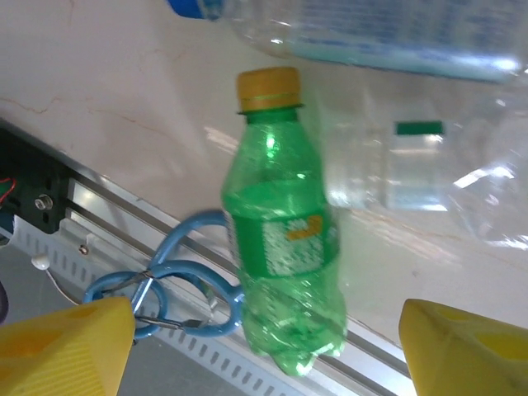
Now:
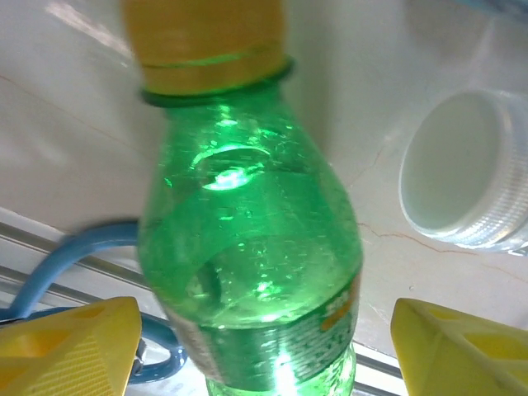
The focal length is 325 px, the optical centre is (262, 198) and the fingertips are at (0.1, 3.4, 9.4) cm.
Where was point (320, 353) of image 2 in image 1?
[287, 258]
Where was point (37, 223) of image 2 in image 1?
[166, 215]
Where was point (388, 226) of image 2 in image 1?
[373, 211]
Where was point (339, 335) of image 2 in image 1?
[301, 253]
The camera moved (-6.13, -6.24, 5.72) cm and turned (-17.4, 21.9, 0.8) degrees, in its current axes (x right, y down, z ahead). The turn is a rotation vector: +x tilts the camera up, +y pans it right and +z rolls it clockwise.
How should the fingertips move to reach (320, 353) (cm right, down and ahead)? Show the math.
In image 1: (287, 258)
Lens distortion: small
Corrected for the turn = (287, 258) rotated by (17.4, -21.9, -0.8) degrees = (159, 158)
Disparity in y = 158 - 353 = -195 px
Pixels from centre = 158 - 198 = -40 px
Depth = (focal length · move down - pixels from centre · move ahead) / disparity = (325 · (-6.24) - (-40) · 5.72) / (-195) = (-2028 - (-228.8)) / (-195) = -1799.2 / (-195) = 9.2 cm
Right of the camera = (x - centre x) · depth / focal length = (320 - 262) · 9.2 / 325 = 1.6 cm
Down from the camera = (y - centre y) · depth / focal length = (353 - 198) · 9.2 / 325 = 4.4 cm
Offset = (right, down, depth) - fingertips = (1.6, 4.4, 9.2) - (0.1, 3.4, 9.4) = (1.5, 1.0, -0.2) cm
If I closed now, would that point be between the fingertips? yes
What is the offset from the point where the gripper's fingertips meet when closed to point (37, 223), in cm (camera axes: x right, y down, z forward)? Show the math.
In image 1: (166, 215)
Lens distortion: small
Corrected for the turn = (166, 215) rotated by (17.4, -21.9, -0.8) degrees = (-3, 108)
Disparity in y = 108 - 223 = -115 px
Pixels from centre = 108 - 198 = -90 px
Depth = (focal length · move down - pixels from centre · move ahead) / disparity = (325 · (-6.24) - (-90) · 5.72) / (-115) = (-2028 - (-514.8)) / (-115) = -1513.2 / (-115) = 13.2 cm
Right of the camera = (x - centre x) · depth / focal length = (37 - 262) · 13.2 / 325 = -9.1 cm
Down from the camera = (y - centre y) · depth / focal length = (223 - 198) · 13.2 / 325 = 1.0 cm
Offset = (right, down, depth) - fingertips = (-9.1, 1.0, 13.2) - (0.1, 3.4, 9.4) = (-9.2, -2.4, 3.8) cm
If I closed now, would that point be between the fingertips? no
